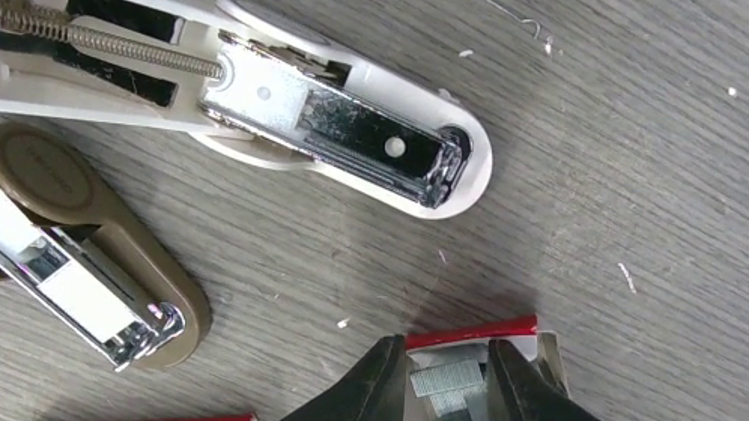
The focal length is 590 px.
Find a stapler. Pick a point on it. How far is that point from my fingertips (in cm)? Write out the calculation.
Where the fingertips would meet: at (444, 351), depth: about 14.9 cm
Stapler: at (59, 235), depth: about 13.1 cm
Ahead = object depth - fingertip depth = 13.1 - 14.9 = -1.8 cm
Right of the fingertips: about -8.6 cm
Down from the fingertips: about -2.8 cm
Straight-line distance = sqrt(ahead^2 + right^2 + down^2) = sqrt((-1.8)^2 + (-8.6)^2 + (-2.8)^2) = 9.2 cm
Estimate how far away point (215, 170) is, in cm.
14.4
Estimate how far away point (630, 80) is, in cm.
13.7
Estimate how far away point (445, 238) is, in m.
0.151
